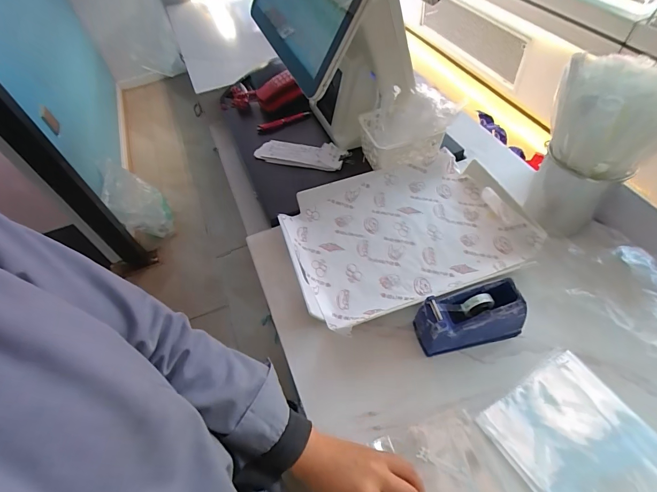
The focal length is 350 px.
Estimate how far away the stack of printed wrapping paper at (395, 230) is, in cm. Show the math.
Edge pixels: (308, 312), (539, 228)
Real size: about 41.8 cm
Size in the image = sqrt((539 - 308)^2 + (312 - 228)^2) = 246 px
Depth = focal length * real size / size in the image = 350 * 41.8 / 246 = 59.5 cm
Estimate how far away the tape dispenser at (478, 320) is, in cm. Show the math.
Edge pixels: (414, 331), (526, 303)
Real size: about 15.4 cm
Size in the image = sqrt((526 - 414)^2 + (331 - 303)^2) = 115 px
Depth = focal length * real size / size in the image = 350 * 15.4 / 115 = 46.9 cm
